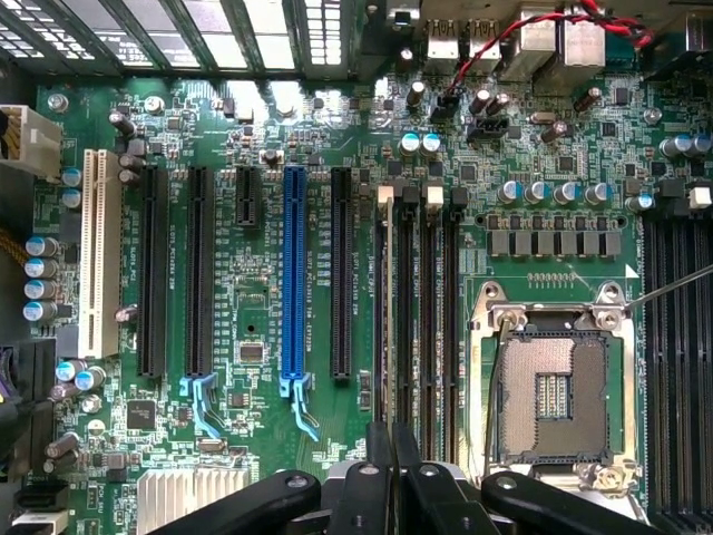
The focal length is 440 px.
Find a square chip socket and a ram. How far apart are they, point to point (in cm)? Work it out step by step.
Square chip socket: at (554, 397), depth ~ 19.8 cm
Ram: at (386, 336), depth ~ 19.5 cm
Offset in the image plane ~ 8.2 cm
Depth offset = 19.8 - 19.5 = 0.3 cm
Total distance = sqrt(offset in the image plane**2 + depth offset**2) = sqrt(8.2**2 + 0.3**2) = 8.2 cm
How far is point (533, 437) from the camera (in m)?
0.20
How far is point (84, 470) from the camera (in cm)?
18.9
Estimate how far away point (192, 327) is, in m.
0.19
